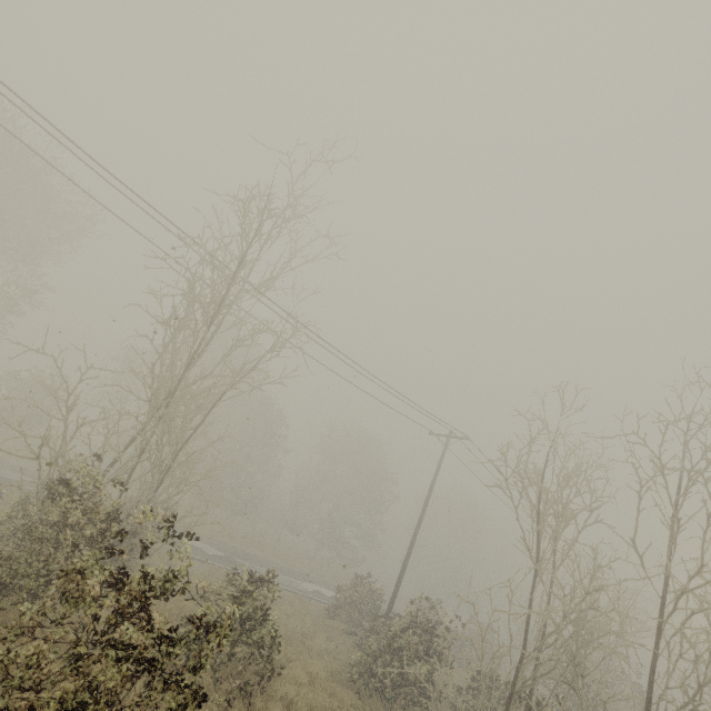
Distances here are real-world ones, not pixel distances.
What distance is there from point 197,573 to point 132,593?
1510cm

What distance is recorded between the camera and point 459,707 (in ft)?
25.1

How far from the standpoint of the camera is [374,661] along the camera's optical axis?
1373 centimetres

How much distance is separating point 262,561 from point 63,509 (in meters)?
22.1

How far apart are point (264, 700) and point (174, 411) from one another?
341 inches

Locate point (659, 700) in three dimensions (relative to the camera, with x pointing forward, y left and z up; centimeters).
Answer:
(694, -593, -673)

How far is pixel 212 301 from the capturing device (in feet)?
40.5

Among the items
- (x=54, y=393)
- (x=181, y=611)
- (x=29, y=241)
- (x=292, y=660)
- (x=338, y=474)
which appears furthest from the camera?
(x=338, y=474)

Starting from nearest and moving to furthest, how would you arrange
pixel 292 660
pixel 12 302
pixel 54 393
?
pixel 54 393 → pixel 292 660 → pixel 12 302

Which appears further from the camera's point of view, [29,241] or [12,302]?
[29,241]

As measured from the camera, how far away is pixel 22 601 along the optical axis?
24.7ft

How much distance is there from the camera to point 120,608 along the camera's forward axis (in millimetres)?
5137

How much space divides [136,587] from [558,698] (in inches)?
476

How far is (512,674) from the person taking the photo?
3109 centimetres

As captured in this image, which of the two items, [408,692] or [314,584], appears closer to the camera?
[408,692]

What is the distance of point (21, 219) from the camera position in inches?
951

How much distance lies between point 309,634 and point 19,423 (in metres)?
13.6

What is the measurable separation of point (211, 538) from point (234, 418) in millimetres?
11034

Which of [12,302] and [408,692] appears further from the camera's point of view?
[12,302]
